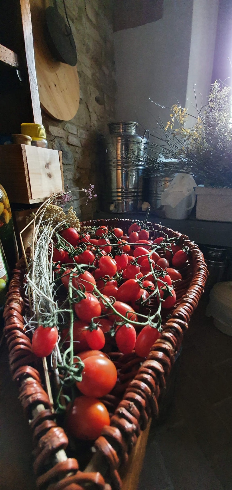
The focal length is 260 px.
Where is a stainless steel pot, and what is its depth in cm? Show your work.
Position in the image: (124, 168)
Edges: (120, 212), (127, 121)
Apparent size = √((127 - 120)² + (212 - 121)²) = 91 px
Real size ≈ 41.5 cm
Depth = focal length × real size / apparent size = 260 × 41.5 / 91 = 118.6 cm
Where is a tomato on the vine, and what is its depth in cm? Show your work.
Position in the image: (86, 418)
Edges: (76, 437), (97, 399)
Apparent size = √((97 - 76)² + (437 - 399)²) = 43 px
Real size ≈ 4.2 cm
Depth = focal length × real size / apparent size = 260 × 4.2 / 43 = 25.4 cm
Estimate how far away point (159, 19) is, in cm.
130.2
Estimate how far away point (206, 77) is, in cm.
141.2
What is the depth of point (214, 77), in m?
1.425
